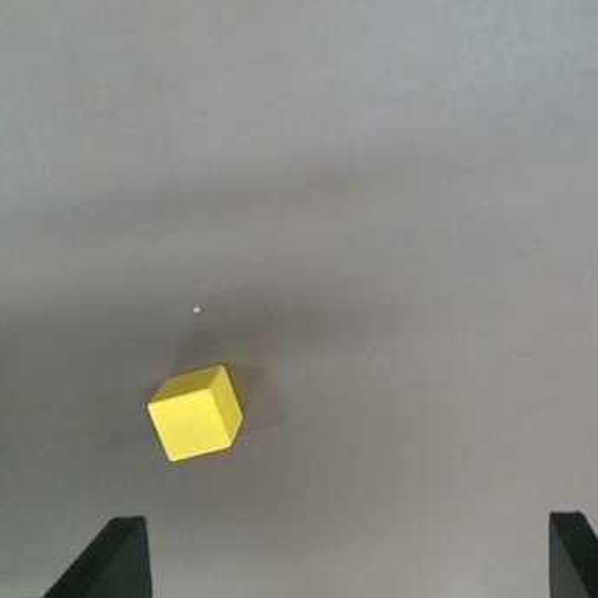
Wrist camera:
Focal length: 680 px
Measured left/right from the fingertips, the cube sits 13.1 cm left.
In the gripper's forward direction, the gap from the tips to the cube measures 32.1 cm.
